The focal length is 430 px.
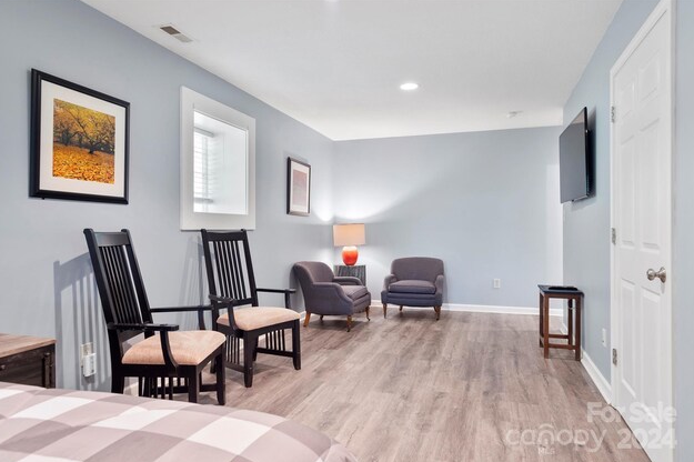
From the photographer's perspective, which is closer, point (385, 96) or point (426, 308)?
point (385, 96)

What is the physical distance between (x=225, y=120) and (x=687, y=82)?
3.27m

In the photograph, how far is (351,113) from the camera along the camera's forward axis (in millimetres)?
5035

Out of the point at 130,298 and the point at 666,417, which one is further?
the point at 130,298

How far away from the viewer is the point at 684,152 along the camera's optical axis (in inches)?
67.4

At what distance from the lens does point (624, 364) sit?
245cm

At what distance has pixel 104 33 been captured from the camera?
8.80 ft

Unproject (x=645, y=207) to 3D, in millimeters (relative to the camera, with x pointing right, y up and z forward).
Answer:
(1471, 117, 2119)

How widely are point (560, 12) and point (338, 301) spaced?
3.32m

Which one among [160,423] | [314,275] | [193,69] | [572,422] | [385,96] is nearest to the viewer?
[160,423]

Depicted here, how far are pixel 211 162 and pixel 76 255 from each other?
175cm

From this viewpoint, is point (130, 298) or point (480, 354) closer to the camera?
point (130, 298)

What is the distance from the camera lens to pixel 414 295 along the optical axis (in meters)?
5.37

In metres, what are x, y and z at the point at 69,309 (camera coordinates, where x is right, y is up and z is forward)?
(-1.57, -0.44, 2.44)

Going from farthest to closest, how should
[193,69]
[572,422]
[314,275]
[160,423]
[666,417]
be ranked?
[314,275], [193,69], [572,422], [666,417], [160,423]

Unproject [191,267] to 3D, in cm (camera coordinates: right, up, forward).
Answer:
(-124, -29, 343)

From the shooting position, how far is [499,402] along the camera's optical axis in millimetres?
2724

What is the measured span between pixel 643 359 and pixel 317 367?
7.33 feet

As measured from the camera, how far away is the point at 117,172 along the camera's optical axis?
8.98ft

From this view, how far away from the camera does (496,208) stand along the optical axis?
5878 mm

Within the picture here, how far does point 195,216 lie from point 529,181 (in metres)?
4.32

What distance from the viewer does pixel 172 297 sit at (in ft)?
10.6

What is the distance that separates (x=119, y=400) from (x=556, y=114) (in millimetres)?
5350
